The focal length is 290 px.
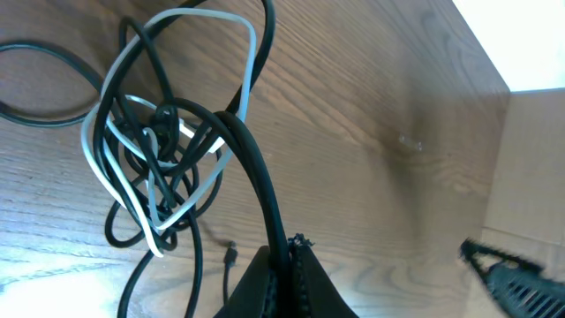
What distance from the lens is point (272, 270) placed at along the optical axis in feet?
0.26

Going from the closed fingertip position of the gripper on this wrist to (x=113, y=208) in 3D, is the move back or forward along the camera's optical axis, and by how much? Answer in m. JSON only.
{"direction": "forward", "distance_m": 0.141}

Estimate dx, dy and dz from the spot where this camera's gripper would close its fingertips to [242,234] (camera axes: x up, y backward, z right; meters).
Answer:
(-0.050, -0.223, -0.046)

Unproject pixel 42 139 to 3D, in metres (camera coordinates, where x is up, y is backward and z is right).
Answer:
(0.015, -0.204, -0.174)

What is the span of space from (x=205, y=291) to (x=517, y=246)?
0.87m

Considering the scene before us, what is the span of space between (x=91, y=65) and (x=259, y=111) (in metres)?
0.16

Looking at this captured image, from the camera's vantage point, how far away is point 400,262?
547mm

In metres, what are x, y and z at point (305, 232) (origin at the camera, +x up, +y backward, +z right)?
(-0.097, -0.380, 0.028)

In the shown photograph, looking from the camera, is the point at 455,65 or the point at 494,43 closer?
the point at 455,65

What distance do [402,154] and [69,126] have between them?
1.550 ft

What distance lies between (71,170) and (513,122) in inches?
41.70

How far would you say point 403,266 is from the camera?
0.56 meters

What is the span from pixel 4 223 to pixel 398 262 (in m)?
0.56

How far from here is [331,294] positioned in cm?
6.3

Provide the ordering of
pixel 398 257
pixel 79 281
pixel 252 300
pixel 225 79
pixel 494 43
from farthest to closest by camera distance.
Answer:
1. pixel 494 43
2. pixel 398 257
3. pixel 225 79
4. pixel 79 281
5. pixel 252 300

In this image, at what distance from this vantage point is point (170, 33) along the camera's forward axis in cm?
24.9

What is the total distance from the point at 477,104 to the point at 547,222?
1.212ft

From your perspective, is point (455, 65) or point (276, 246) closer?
point (276, 246)

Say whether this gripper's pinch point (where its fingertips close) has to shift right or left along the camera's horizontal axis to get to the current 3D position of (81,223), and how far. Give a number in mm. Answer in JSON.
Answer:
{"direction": "left", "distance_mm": 159}

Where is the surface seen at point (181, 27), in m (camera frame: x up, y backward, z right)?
(0.117, -0.255, -0.092)

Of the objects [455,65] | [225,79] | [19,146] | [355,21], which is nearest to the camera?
[19,146]

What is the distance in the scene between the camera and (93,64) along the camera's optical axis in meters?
0.22

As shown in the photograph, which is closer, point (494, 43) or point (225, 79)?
point (225, 79)

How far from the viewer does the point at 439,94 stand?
57.2cm

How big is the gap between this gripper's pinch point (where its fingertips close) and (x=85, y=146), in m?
0.18

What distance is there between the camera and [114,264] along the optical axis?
242 millimetres

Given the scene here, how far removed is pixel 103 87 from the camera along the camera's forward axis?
201 millimetres
